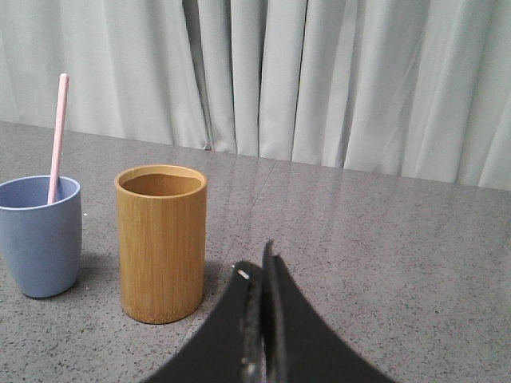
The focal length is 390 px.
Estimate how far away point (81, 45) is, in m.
0.85
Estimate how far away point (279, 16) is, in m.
0.73
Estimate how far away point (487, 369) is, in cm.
34.6
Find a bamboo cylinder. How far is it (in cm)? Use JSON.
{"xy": [161, 243], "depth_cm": 33.8}
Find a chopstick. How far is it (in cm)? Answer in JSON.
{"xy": [57, 138], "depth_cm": 38.1}
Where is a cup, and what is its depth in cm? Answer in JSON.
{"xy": [38, 234], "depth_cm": 35.5}
